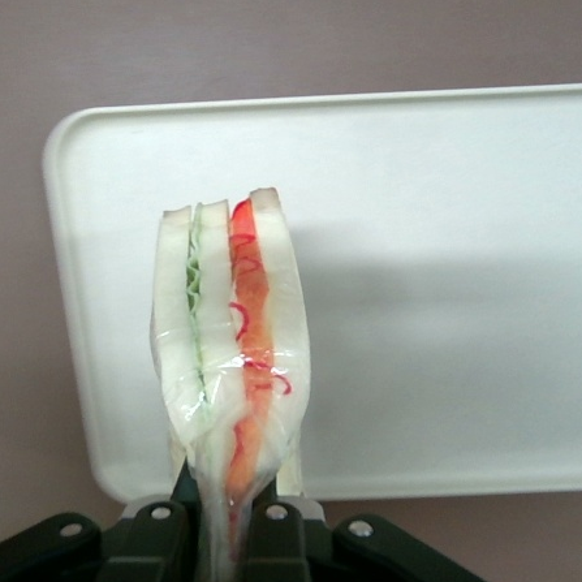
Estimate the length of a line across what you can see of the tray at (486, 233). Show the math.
True size ~ 26.9 cm
Opposite edges: (362, 95), (381, 496)
Size in the image = sqrt((381 - 362)**2 + (496 - 95)**2) = 401 px
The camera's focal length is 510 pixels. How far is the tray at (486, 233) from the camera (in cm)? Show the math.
Depth = focal length * true size / size in the image = 510 * 26.9 / 401 = 34.2 cm
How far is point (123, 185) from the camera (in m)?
0.31
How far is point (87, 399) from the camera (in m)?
0.35
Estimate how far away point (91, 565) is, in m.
0.10
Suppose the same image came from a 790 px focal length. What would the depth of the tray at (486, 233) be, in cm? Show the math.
Depth = focal length * true size / size in the image = 790 * 26.9 / 401 = 53.0 cm
